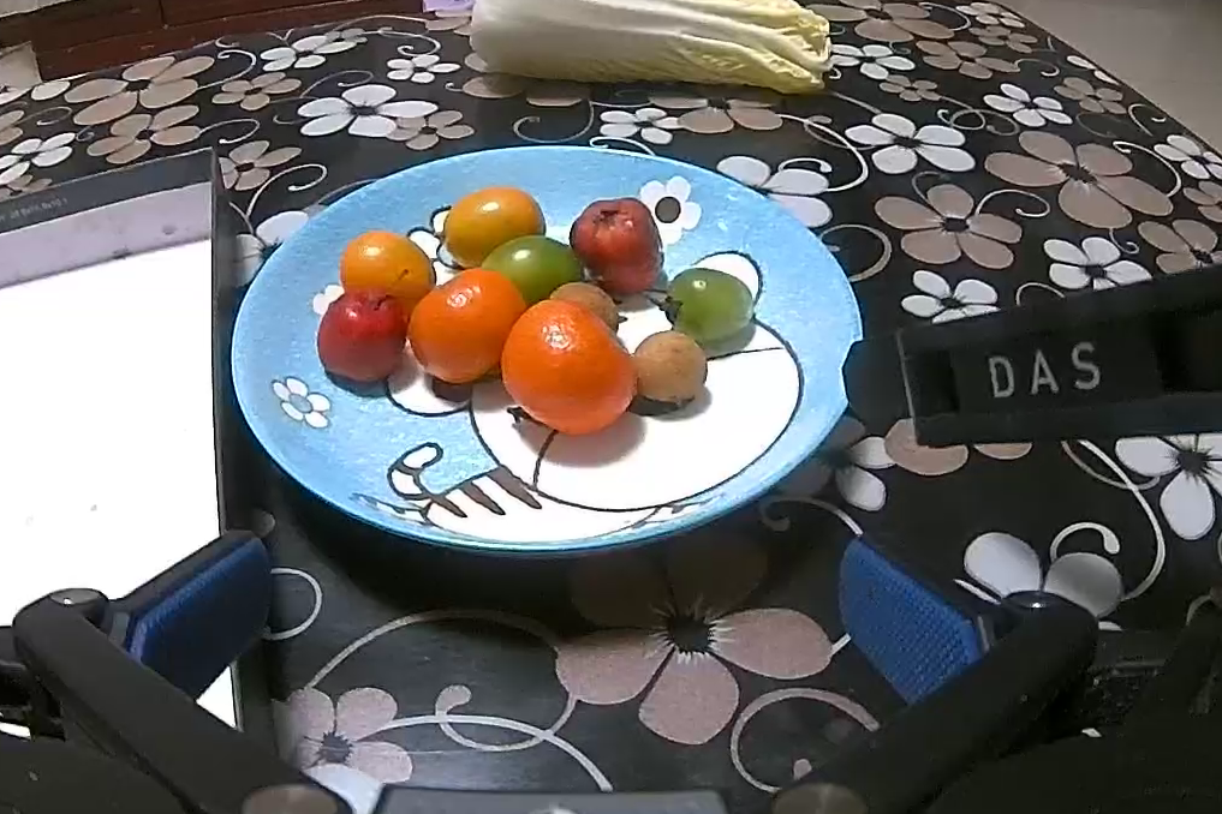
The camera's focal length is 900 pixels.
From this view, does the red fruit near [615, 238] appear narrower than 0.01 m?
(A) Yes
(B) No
B
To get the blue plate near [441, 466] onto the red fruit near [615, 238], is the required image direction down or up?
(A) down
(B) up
B
